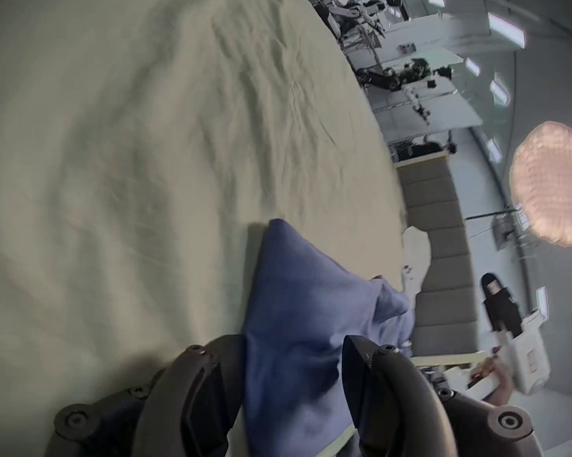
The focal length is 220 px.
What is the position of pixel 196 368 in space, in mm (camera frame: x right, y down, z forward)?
(-32, 48, 64)

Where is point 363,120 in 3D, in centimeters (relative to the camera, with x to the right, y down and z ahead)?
(22.2, -32.0, 58.2)

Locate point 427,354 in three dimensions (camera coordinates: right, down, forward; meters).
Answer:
(0.654, 0.580, 0.784)

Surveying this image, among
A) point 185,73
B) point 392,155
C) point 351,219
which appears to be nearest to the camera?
point 185,73

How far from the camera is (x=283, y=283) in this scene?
0.120 meters

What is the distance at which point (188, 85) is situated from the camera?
0.095 metres

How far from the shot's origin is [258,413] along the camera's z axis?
9.2 cm

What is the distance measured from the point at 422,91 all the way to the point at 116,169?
13.810ft

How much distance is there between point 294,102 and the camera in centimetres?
19.9

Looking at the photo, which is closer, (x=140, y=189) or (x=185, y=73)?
(x=140, y=189)

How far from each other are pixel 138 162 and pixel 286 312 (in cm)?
10.1

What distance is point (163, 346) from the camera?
70mm

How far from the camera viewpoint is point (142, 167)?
0.073m

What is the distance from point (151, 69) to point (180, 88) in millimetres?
19

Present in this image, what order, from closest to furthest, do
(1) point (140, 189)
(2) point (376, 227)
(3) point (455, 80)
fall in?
1. (1) point (140, 189)
2. (2) point (376, 227)
3. (3) point (455, 80)

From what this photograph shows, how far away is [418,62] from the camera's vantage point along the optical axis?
1.892 metres

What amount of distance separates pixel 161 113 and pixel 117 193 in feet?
0.140

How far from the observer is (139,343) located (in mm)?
62

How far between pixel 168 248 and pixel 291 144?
0.440 feet

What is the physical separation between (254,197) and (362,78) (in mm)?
2905

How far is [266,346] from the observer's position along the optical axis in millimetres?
106

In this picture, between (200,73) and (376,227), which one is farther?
(376,227)

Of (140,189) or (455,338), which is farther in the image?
(455,338)
